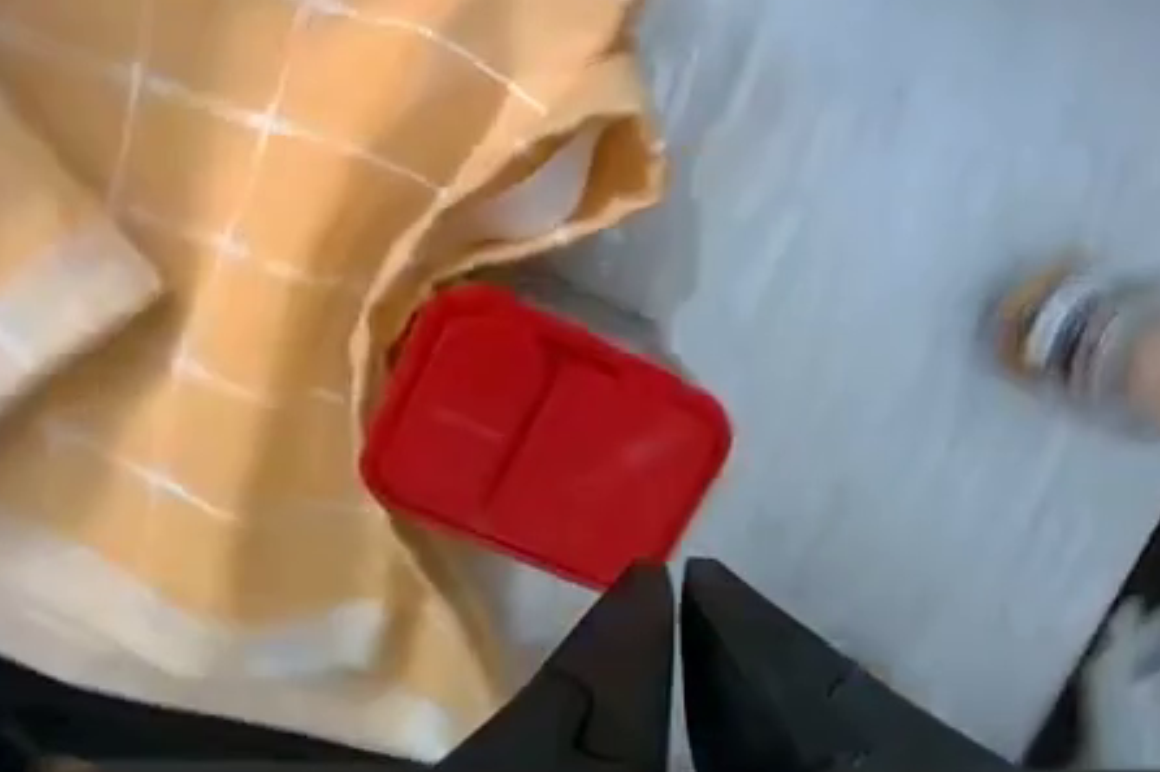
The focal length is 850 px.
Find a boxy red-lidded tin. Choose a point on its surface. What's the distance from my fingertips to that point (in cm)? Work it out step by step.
Where the fingertips would meet: pixel (682, 602), depth ≈ 11.0 cm
Boxy red-lidded tin: pixel (550, 445), depth ≈ 15.6 cm
Forward = object depth - fingertip depth = 15.6 - 11.0 = 4.6 cm
Right of the fingertips ≈ -2.0 cm
Down from the fingertips ≈ -2.1 cm
Total distance = √(forward² + right² + down²) = √(4.6² + (-2.0)² + (-2.1)²) = 5.4 cm
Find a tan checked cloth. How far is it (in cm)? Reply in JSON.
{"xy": [149, 541], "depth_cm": 21.5}
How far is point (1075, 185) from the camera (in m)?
0.234
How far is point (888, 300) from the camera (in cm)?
23.9
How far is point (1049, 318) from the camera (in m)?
0.210
